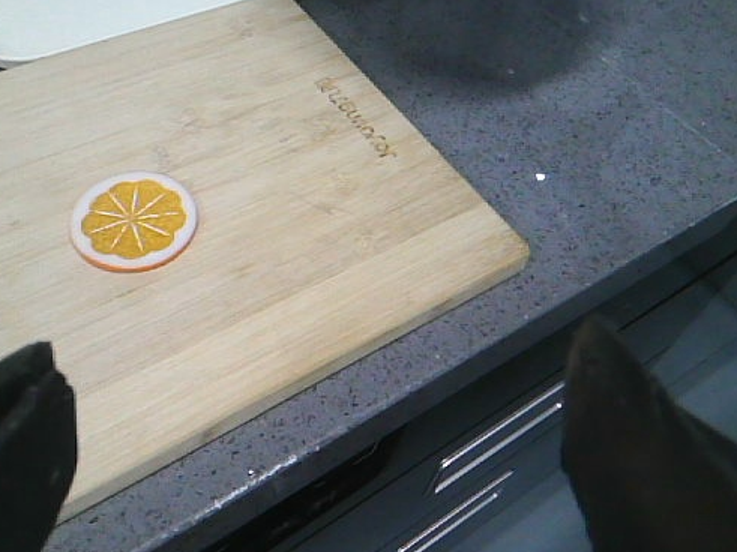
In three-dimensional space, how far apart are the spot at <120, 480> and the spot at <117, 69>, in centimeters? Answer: Close to 23.0 cm.
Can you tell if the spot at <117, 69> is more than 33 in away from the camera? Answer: no
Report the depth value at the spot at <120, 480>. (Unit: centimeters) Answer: I'd estimate 27.8 cm.
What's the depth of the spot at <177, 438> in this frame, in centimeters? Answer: That's 28.7 cm.
